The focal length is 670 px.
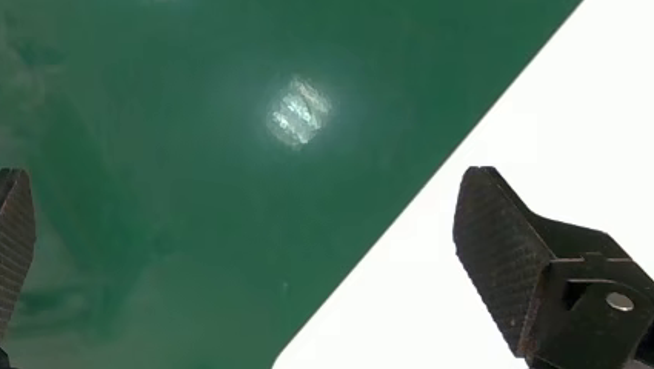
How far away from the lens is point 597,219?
30.4cm

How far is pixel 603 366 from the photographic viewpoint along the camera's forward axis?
0.10 meters

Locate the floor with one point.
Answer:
(248, 232)

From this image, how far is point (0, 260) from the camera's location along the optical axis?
0.13 m

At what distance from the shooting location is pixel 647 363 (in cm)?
11.3

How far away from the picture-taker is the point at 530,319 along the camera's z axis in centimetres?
13.4
